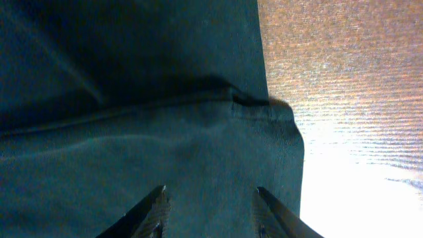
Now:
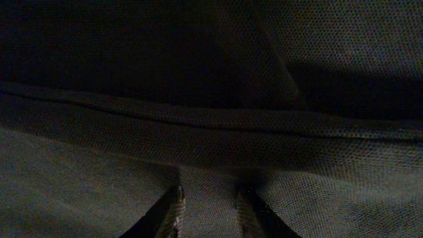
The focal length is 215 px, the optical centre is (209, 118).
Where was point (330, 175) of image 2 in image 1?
[138, 133]
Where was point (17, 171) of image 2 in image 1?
out of view
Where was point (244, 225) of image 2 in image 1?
on the gripper
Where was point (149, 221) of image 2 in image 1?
on the gripper
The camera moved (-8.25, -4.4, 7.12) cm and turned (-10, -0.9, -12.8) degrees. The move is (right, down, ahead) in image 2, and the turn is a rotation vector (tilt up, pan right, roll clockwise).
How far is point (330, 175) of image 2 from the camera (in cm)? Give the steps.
Match in image 1: (138, 133)
Lens distortion: small
With the camera's turn undone = (138, 133) rotated by (10, 0.9, 12.8) degrees = (144, 80)
Disparity in x = 144 − 330 = -186 px
Pixels from centre = 144 − 209 = -65 px
Depth = (focal length × move right − pixels from centre × move ahead) ÷ disparity = (215 × (-8.25) − (-65) × 7.12) ÷ (-186) = (-1773.75 − (-462.8)) ÷ (-186) = -1310.95 ÷ (-186) = 7.0 cm
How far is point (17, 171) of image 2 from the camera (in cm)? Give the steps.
Match in image 1: out of view, so can't triangulate
Depth by eye ≈ 11.2 cm
